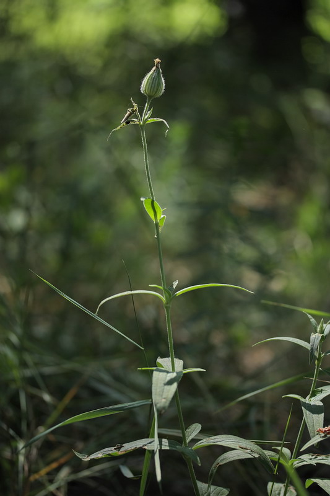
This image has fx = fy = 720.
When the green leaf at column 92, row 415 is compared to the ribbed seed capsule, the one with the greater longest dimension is the green leaf.
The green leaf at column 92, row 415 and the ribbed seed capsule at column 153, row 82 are 19 centimeters apart.
